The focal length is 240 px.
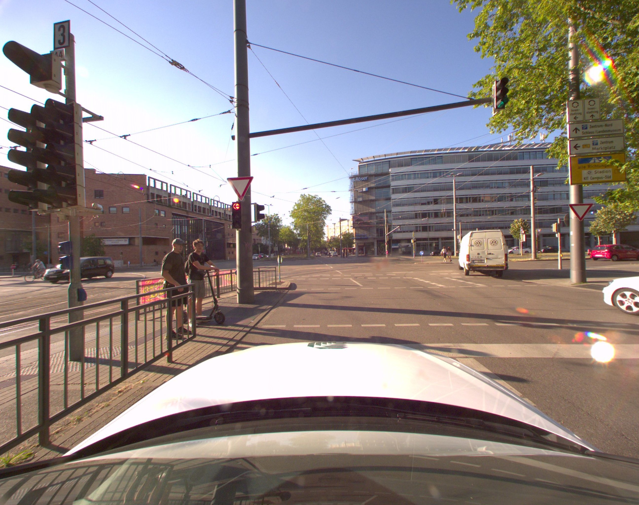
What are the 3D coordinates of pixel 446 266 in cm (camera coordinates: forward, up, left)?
(2105, -134, -1080)

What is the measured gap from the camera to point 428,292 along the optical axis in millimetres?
8808

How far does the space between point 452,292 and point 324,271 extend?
12.4 m

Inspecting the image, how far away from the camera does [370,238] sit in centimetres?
6318

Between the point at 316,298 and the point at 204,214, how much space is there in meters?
76.6

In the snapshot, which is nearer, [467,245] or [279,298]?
[279,298]

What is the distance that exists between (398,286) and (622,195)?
9.18m

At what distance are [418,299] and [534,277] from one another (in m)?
9.45

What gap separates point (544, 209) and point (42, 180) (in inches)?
3085

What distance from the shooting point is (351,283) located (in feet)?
38.9

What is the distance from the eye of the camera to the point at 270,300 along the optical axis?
787 cm

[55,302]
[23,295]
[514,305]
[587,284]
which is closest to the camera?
[514,305]

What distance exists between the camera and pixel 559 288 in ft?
30.2

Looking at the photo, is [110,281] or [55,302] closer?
[55,302]

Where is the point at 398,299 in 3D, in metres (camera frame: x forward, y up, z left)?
(7.58, -1.51, -2.37)

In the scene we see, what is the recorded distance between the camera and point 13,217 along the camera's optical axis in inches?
1992

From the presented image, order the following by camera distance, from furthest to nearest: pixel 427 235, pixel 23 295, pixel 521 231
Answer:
1. pixel 427 235
2. pixel 521 231
3. pixel 23 295

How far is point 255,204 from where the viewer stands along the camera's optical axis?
7.56m

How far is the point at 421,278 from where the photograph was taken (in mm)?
13289

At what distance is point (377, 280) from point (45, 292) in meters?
17.2

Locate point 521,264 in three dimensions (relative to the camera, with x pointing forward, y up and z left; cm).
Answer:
(2074, -116, -1710)

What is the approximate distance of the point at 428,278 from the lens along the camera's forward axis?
518 inches

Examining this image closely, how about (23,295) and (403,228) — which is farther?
(403,228)
